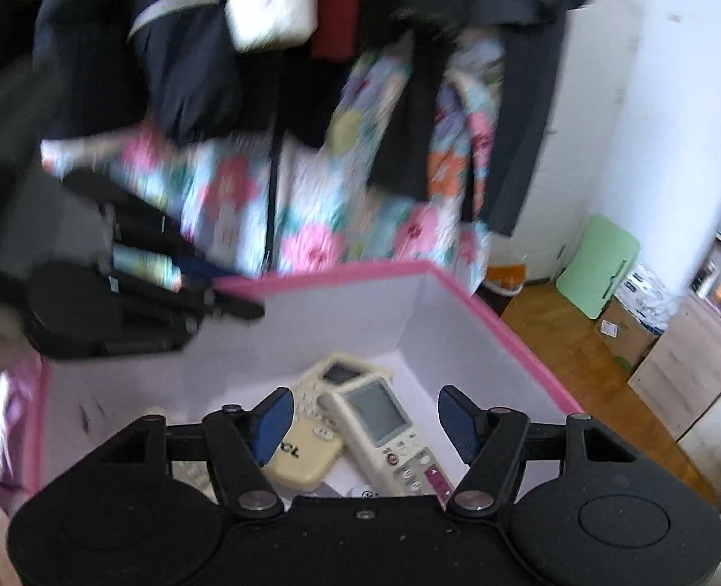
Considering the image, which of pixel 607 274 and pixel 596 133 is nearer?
pixel 596 133

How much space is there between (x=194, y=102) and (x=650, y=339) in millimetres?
2081

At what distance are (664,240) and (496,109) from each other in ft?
4.94

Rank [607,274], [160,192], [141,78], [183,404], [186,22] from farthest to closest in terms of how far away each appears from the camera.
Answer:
[607,274]
[160,192]
[141,78]
[186,22]
[183,404]

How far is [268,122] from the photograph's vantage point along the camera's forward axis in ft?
1.67

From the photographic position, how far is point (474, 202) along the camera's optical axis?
1.01 meters

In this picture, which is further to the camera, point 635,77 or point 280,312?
point 635,77

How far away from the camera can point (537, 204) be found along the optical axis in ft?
5.64

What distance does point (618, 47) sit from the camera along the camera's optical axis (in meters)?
1.26

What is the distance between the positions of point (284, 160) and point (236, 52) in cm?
36.4

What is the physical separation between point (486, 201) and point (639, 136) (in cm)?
157.8

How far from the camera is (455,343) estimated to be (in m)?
0.29

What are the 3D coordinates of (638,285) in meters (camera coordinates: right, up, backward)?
(1.481, 0.064, -1.554)

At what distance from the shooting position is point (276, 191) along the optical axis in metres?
0.76

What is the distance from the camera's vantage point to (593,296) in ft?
6.36

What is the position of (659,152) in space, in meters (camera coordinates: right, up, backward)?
(1.644, 0.815, -1.419)

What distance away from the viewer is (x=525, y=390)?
23.0 centimetres

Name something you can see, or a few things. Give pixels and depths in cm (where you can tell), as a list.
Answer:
- pink box (506, 335)
- yellowish TCL remote (303, 449): 21.9 cm
